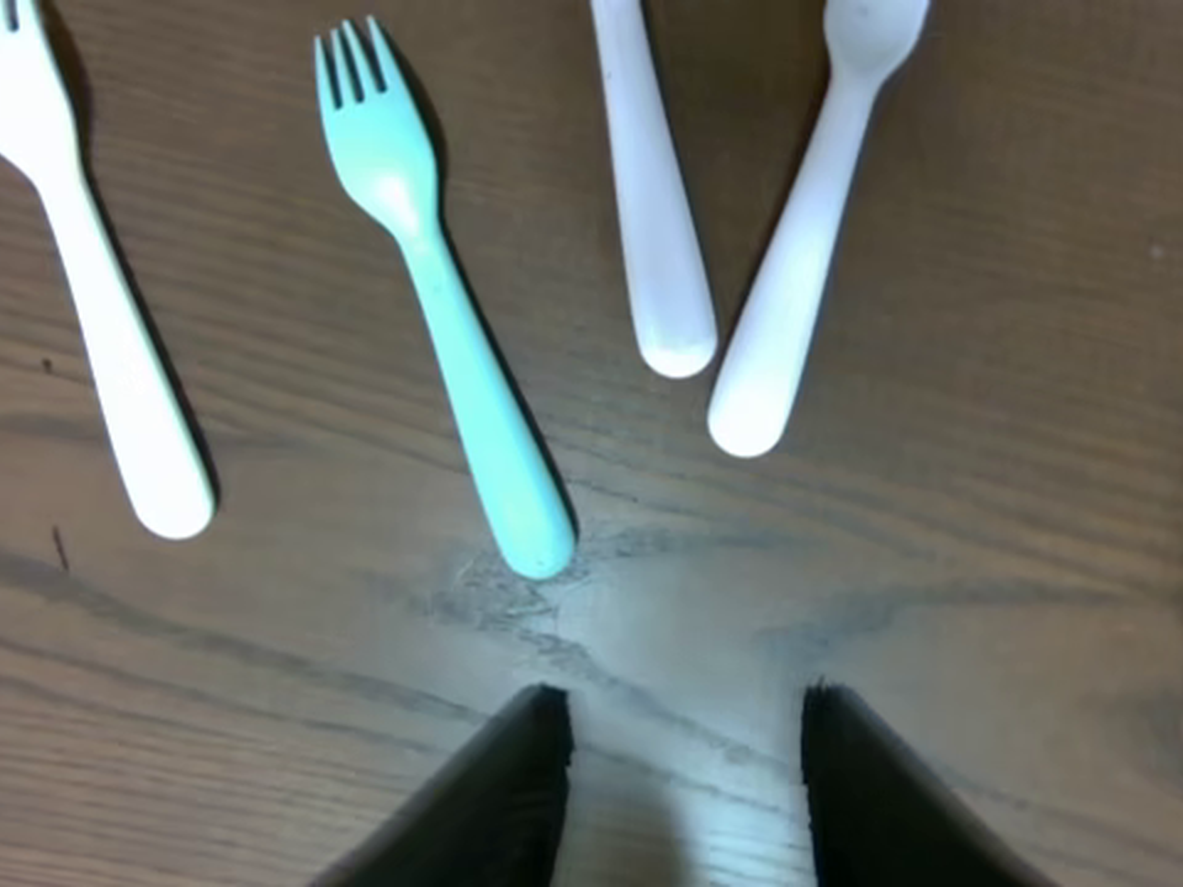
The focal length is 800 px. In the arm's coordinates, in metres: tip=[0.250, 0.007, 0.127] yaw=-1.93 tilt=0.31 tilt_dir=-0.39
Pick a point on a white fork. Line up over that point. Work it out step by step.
White fork: pixel (6, 65)
Going straight down, the gripper lands at: (668, 491)
Offset right in the image: about -0.173 m
Offset up in the image: about 0.113 m
Image right, in the arm's axes = (cos(yaw), sin(yaw)) = (cos(-1.93), sin(-1.93)) = (-0.352, -0.936)
Image up, in the arm's axes = (-sin(yaw), cos(yaw)) = (0.936, -0.352)
Move = offset right * image right + offset up * image up = -0.173 * (-0.352, -0.936) + 0.113 * (0.936, -0.352) = (0.167, 0.122) m
Goal = tip + move = (0.250, 0.007) + (0.167, 0.122) = (0.417, 0.129) m
Distance to move = sqrt(0.167^2 + 0.122^2) = 0.207 m
Lined up before the move (within 0.02 m)? 0.207 >= 0.02, so no
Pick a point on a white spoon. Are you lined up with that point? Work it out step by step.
White spoon: pixel (750, 395)
Going straight down, the gripper lands at: (668, 491)
Offset right in the image: about 0.022 m
Offset up in the image: about 0.029 m
Image right, in the arm's axes = (cos(yaw), sin(yaw)) = (cos(-1.93), sin(-1.93)) = (-0.352, -0.936)
Image up, in the arm's axes = (-sin(yaw), cos(yaw)) = (0.936, -0.352)
Move = offset right * image right + offset up * image up = 0.022 * (-0.352, -0.936) + 0.029 * (0.936, -0.352) = (0.019, -0.031) m
Goal = tip + move = (0.250, 0.007) + (0.019, -0.031) = (0.269, -0.024) m
Distance to move = sqrt(0.019^2 + (-0.031)^2) = 0.036 m
Lined up (within 0.02 m)? 0.036 >= 0.02, so no
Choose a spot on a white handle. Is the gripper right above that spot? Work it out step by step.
White handle: pixel (666, 282)
Going straight down, the gripper lands at: (668, 491)
Offset right in the image: about -0.001 m
Offset up in the image: about 0.059 m
Image right, in the arm's axes = (cos(yaw), sin(yaw)) = (cos(-1.93), sin(-1.93)) = (-0.352, -0.936)
Image up, in the arm's axes = (-sin(yaw), cos(yaw)) = (0.936, -0.352)
Move = offset right * image right + offset up * image up = -0.001 * (-0.352, -0.936) + 0.059 * (0.936, -0.352) = (0.056, -0.020) m
Goal = tip + move = (0.250, 0.007) + (0.056, -0.020) = (0.306, -0.013) m
Distance to move = sqrt(0.056^2 + (-0.020)^2) = 0.059 m
Lined up (within 0.02 m)? 0.059 >= 0.02, so no
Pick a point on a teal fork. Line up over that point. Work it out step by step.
Teal fork: pixel (378, 139)
Going straight down, the gripper lands at: (668, 491)
Offset right in the image: about -0.076 m
Offset up in the image: about 0.095 m
Image right, in the arm's axes = (cos(yaw), sin(yaw)) = (cos(-1.93), sin(-1.93)) = (-0.352, -0.936)
Image up, in the arm's axes = (-sin(yaw), cos(yaw)) = (0.936, -0.352)
Move = offset right * image right + offset up * image up = -0.076 * (-0.352, -0.936) + 0.095 * (0.936, -0.352) = (0.116, 0.038) m
Goal = tip + move = (0.250, 0.007) + (0.116, 0.038) = (0.366, 0.045) m
Distance to move = sqrt(0.116^2 + 0.038^2) = 0.122 m
Lined up before the move (within 0.02 m)? 0.122 >= 0.02, so no
